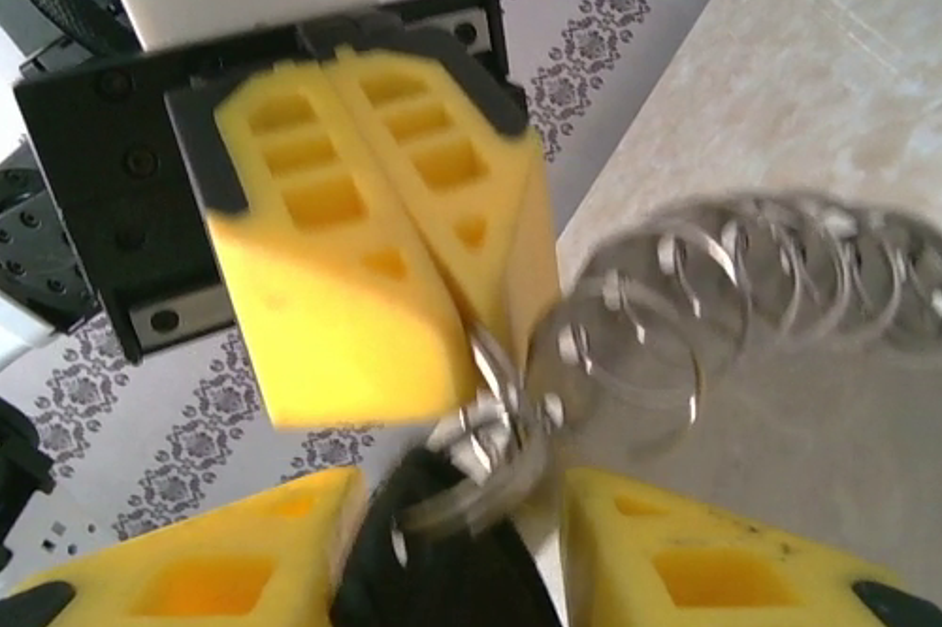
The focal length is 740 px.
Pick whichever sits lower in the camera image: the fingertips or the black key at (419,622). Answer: The black key at (419,622).
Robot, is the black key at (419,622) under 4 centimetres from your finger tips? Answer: Yes.
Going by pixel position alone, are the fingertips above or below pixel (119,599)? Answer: Above.
